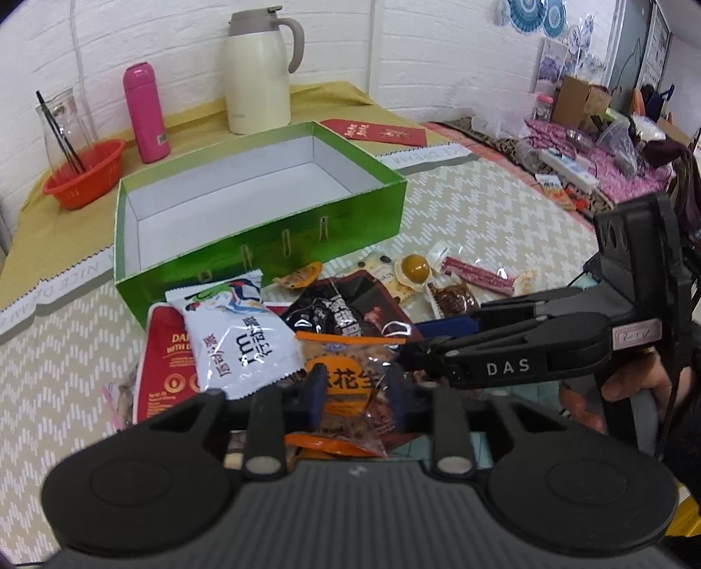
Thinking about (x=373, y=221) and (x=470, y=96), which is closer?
(x=373, y=221)

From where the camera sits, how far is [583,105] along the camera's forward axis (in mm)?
1006

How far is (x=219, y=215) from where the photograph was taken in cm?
36.3

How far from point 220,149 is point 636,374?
1.535 feet

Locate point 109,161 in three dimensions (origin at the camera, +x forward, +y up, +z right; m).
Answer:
(0.379, 0.209, -0.408)

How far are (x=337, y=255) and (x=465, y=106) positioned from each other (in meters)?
0.95

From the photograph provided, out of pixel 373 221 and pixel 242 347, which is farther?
pixel 373 221

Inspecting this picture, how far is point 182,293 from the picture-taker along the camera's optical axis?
222 millimetres

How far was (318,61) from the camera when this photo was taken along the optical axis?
620mm

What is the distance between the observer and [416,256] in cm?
28.8

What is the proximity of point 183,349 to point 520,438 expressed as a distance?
0.709ft

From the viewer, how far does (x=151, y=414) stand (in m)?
0.16

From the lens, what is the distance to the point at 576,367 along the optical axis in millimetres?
119

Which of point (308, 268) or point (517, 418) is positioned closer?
point (517, 418)

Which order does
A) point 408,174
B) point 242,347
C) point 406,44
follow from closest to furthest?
1. point 242,347
2. point 408,174
3. point 406,44

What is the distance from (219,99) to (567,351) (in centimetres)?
72.5

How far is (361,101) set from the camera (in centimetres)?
70.2

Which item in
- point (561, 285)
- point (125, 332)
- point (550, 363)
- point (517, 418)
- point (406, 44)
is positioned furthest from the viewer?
point (406, 44)

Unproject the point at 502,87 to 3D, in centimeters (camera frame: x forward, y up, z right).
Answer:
(96.8, 76.6, 53.1)

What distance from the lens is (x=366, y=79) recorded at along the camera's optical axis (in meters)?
0.72

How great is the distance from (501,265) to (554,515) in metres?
0.32

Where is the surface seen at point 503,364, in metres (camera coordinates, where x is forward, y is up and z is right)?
(0.134, -0.033, 0.063)

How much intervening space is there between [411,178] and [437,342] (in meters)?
0.33
